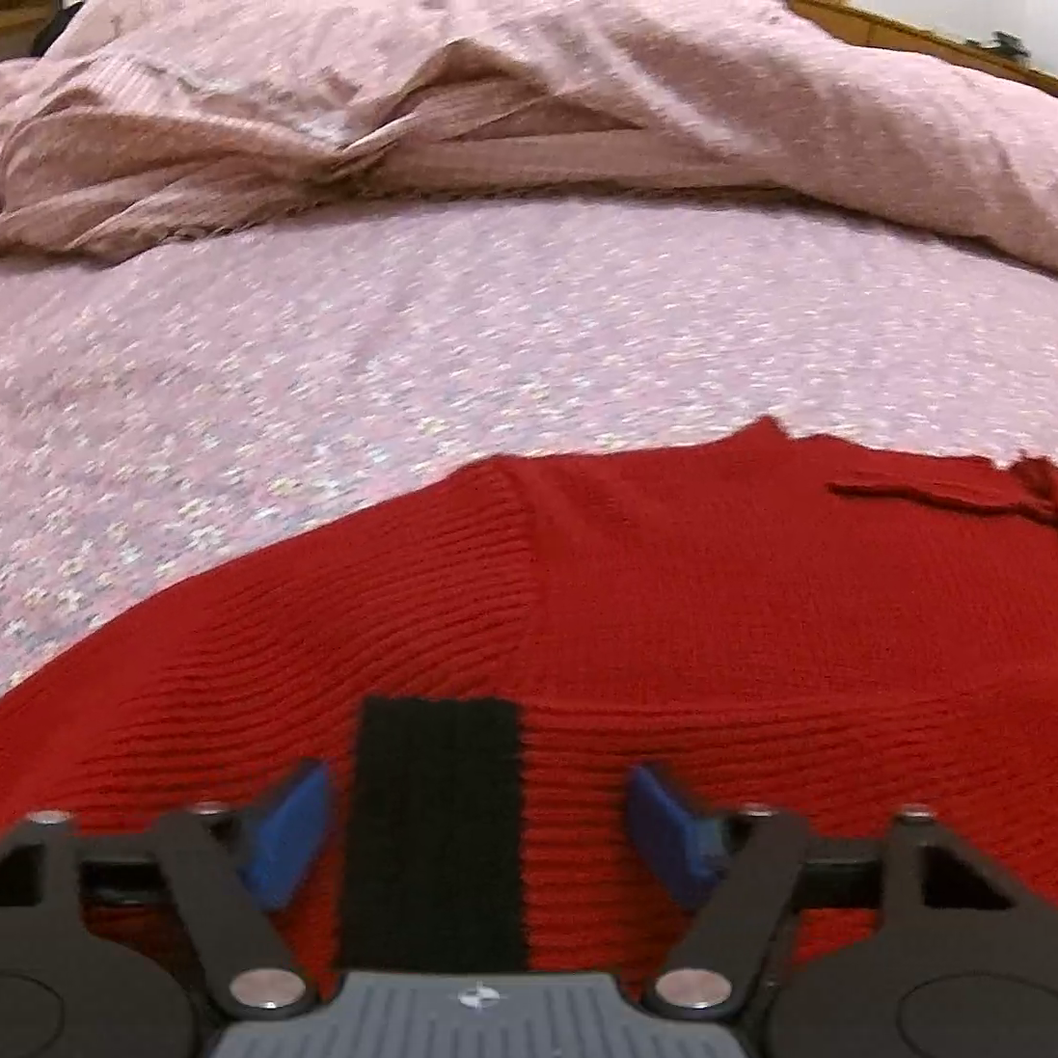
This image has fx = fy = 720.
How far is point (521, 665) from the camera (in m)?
0.18
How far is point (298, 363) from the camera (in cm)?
32.0
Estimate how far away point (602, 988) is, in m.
0.06
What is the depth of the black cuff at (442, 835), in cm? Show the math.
Actual span ≈ 3.6 cm
Endpoints: (344, 834), (521, 836)
Span in the image = √((521 − 344)² + (836 − 834)²) = 177 px
Distance = focal length × actual span ÷ span in the image = 720 × 3.6 ÷ 177 = 14.6 cm
